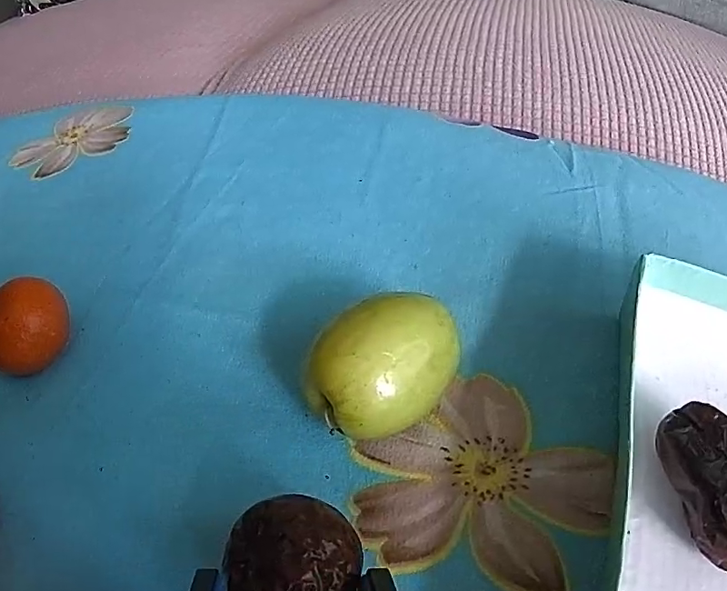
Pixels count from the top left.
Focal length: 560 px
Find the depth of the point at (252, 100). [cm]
About 32.2 cm.
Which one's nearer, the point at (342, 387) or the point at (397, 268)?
The point at (342, 387) is closest.
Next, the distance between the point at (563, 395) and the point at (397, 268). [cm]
About 7.8 cm, straight-line.
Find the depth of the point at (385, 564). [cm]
13.3 cm.
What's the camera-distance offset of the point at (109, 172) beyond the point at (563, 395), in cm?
Roughly 10.9 cm.
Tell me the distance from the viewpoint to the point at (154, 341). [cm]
Roughly 19.2 cm from the viewpoint.
